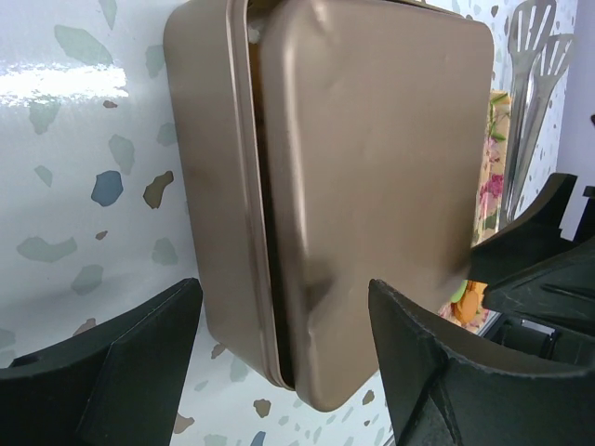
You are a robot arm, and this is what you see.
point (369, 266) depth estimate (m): 0.169
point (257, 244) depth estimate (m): 0.141
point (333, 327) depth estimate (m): 0.158
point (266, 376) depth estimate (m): 0.161
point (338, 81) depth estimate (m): 0.131
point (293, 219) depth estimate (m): 0.132
